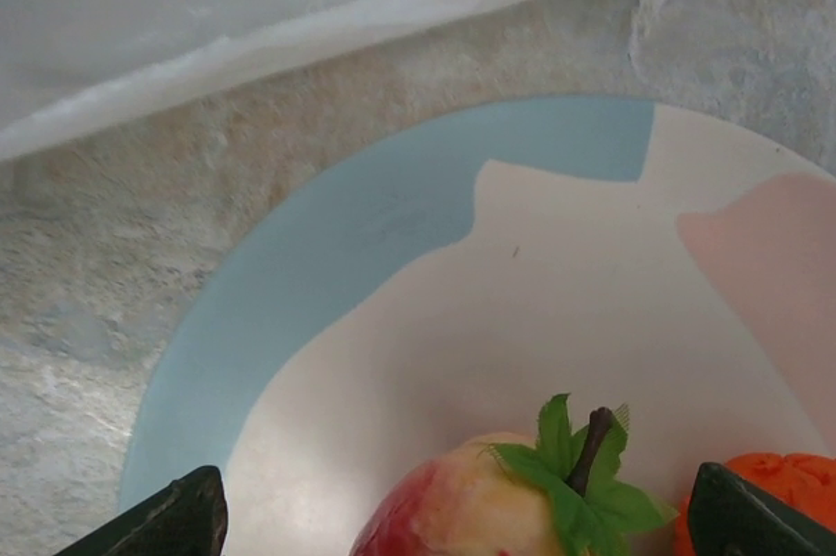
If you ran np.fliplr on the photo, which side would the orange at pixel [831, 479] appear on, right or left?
left
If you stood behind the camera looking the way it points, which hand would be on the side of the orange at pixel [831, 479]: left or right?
right
